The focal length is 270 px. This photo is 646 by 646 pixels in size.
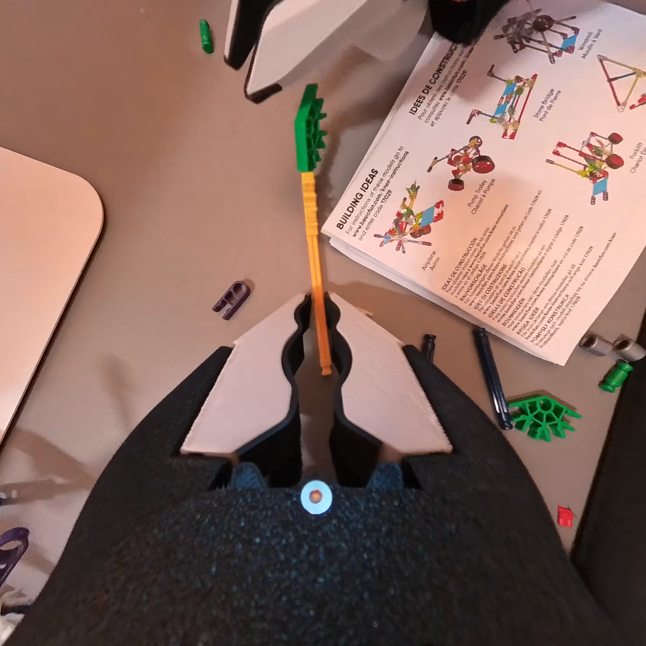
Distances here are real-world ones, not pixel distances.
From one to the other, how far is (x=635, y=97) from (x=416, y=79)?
0.379 ft

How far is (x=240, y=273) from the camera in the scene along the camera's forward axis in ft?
0.53

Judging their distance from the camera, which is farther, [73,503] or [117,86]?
[117,86]

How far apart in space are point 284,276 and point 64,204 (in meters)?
0.14

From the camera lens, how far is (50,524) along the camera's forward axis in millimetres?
148

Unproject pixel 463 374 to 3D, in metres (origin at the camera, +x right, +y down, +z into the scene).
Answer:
(0.079, 0.029, 0.152)

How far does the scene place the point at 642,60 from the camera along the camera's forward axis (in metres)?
0.15

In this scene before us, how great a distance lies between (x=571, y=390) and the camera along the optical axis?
5.89 inches

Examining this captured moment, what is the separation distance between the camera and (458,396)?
0.08 meters

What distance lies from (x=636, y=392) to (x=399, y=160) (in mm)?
176

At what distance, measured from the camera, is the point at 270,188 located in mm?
164

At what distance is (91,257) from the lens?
0.532ft

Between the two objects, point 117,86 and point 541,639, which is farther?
point 117,86

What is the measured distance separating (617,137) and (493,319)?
0.384ft

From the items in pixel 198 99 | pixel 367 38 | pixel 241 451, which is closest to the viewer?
pixel 241 451

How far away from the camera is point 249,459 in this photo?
2.48 inches

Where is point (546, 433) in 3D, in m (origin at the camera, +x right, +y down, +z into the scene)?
(0.118, 0.058, 0.143)
